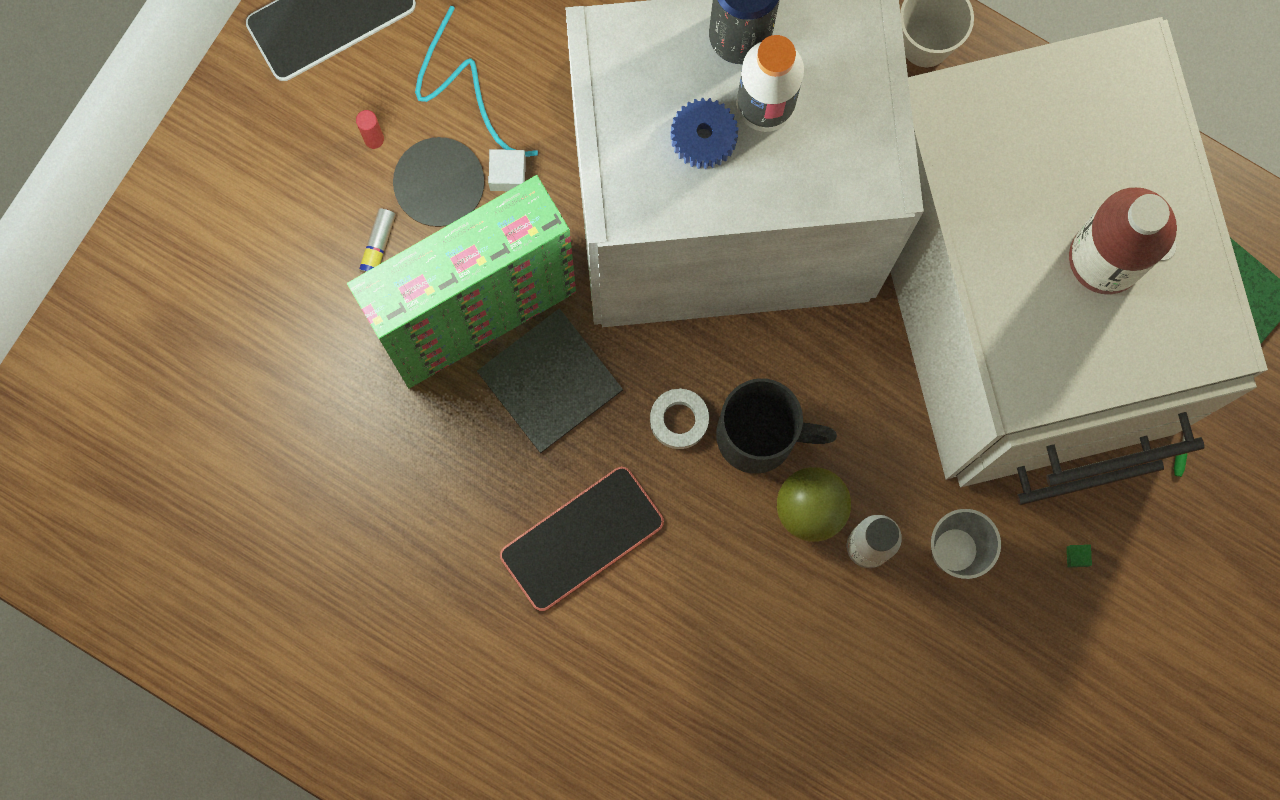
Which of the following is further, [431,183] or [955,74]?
[431,183]

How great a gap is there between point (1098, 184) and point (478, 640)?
74.2cm

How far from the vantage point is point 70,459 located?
236.9 cm

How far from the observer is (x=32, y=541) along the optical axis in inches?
92.81

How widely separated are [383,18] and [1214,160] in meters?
0.845

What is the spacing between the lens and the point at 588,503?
235.8cm

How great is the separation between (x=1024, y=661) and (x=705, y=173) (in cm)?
63.6

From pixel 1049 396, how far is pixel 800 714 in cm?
46.2

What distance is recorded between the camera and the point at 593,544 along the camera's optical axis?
235.2 centimetres

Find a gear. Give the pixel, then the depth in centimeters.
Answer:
(709,121), 200.6 centimeters

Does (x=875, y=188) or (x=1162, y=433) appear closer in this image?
(x=875, y=188)

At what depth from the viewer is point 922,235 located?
2.171 metres

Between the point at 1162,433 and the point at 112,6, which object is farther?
the point at 112,6

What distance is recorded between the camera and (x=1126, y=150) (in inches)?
82.03

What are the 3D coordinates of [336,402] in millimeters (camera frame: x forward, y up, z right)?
(2379, -2, -299)

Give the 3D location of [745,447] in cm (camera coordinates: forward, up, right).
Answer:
(237.1, -4.7, 10.3)

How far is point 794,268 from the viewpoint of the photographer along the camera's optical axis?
2188 mm

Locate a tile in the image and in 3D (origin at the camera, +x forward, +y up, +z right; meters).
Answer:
[550,380], at (2.375, 0.019, -0.088)

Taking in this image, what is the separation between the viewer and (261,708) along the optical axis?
233.6 centimetres
